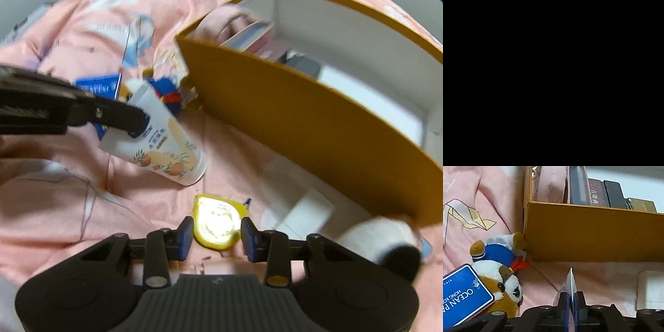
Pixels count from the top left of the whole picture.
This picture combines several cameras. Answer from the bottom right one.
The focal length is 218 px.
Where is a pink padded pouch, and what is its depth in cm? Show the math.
Location: (550, 177)
Endpoints: (539, 174), (566, 177)
Apparent size = √((566 − 539)² + (177 − 174)²) = 27 px
True size ≈ 2.4 cm
Depth = focal length × true size / apparent size = 218 × 2.4 / 27 = 19.4 cm
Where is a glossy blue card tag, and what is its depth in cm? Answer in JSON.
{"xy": [452, 302], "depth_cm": 13.2}
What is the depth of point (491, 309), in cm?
15.1
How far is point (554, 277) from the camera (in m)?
0.266
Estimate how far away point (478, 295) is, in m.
0.146
